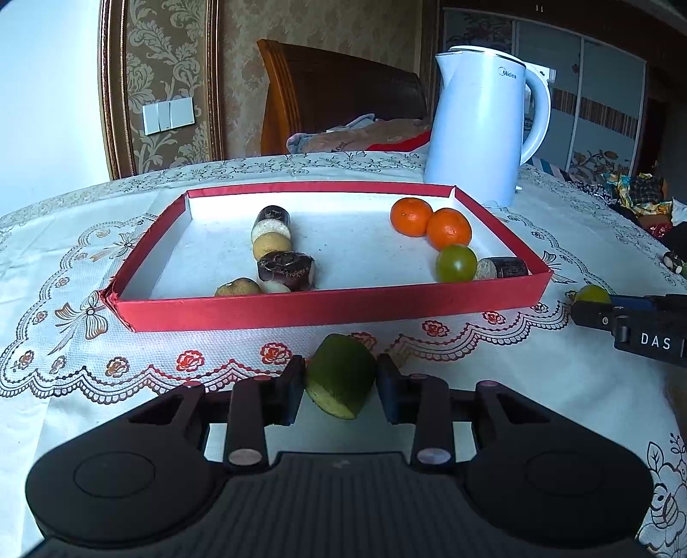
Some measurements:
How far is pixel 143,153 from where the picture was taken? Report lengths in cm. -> About 74.2 cm.
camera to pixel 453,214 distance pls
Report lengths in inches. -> That's 11.0 in.
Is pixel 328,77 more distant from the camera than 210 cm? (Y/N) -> N
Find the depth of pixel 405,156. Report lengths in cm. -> Roughly 63.6 cm.
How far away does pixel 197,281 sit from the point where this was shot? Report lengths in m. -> Estimated at 0.242 m.
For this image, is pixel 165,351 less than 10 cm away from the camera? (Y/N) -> N
